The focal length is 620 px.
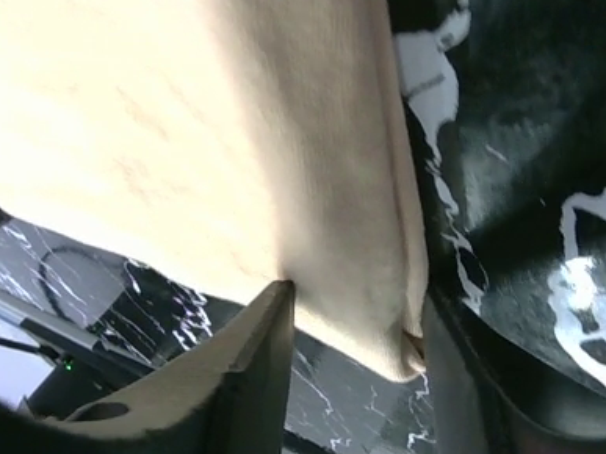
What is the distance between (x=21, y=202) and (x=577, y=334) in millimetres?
181

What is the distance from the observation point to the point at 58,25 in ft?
0.439

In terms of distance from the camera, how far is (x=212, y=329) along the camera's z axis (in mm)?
285

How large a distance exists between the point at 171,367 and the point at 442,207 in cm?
6.0

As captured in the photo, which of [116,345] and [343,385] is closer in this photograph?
[343,385]

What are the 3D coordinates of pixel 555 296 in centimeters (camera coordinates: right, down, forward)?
(5.2, 1.4, 12.2)

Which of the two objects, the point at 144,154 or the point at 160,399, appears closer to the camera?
the point at 160,399

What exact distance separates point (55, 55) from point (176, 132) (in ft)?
0.110

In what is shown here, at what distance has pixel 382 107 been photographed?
102 millimetres

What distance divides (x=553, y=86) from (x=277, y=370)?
72mm

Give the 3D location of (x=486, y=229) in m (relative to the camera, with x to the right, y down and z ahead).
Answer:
(0.036, 0.000, 0.119)

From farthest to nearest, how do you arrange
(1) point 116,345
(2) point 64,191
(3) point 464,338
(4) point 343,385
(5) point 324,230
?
(1) point 116,345
(4) point 343,385
(2) point 64,191
(5) point 324,230
(3) point 464,338

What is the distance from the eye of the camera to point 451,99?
9.9 centimetres

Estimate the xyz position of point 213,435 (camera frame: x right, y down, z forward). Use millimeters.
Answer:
(-10, 24, 73)

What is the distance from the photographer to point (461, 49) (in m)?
0.090

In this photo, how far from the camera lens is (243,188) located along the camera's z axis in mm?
138

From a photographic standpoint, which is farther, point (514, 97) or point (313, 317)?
point (313, 317)

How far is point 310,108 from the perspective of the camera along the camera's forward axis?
4.18 inches

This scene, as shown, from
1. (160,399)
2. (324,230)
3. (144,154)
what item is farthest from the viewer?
(144,154)

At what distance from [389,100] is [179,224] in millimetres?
85

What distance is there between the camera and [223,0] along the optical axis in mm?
97

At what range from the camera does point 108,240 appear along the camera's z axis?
20.1cm

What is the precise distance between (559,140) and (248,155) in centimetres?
6.2
